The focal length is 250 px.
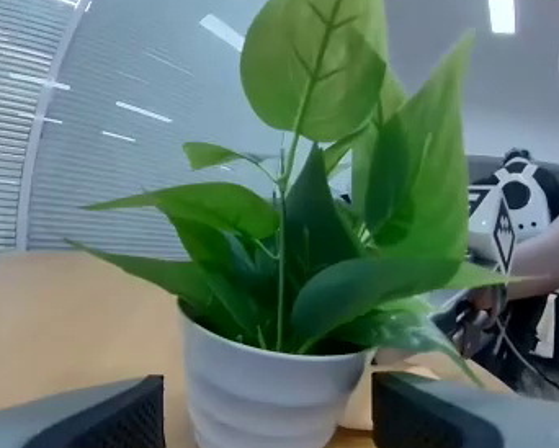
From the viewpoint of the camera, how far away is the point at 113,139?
0.759 metres

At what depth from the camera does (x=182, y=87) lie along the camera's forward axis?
93.1 cm

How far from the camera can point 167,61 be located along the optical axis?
86.8cm

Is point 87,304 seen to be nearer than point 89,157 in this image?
Yes

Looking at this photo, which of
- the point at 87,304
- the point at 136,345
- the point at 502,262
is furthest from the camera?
the point at 87,304

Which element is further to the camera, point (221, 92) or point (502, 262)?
point (221, 92)

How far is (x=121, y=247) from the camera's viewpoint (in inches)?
31.78

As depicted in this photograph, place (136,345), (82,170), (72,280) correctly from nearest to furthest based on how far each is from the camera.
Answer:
(136,345)
(72,280)
(82,170)

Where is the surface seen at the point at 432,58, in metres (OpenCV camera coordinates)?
(1.635, -1.847, 2.234)

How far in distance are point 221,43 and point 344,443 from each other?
55.05 inches

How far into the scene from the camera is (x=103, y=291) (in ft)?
1.103

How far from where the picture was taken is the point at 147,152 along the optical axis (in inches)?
33.86

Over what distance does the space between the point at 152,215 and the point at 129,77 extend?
0.525m

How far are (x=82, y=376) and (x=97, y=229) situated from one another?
76.2 centimetres

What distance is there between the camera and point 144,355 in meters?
0.200

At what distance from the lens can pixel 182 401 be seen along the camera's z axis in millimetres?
151

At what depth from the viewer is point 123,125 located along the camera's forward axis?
779 millimetres

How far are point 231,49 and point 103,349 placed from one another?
1.318m

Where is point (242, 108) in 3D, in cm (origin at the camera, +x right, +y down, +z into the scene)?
(-17.7, -57.2, 117.6)

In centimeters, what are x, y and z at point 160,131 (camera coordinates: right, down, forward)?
(-45.4, -36.8, 89.1)

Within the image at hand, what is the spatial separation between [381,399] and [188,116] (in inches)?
43.90

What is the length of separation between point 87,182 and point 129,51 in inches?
20.12

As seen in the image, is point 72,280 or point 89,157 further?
point 89,157
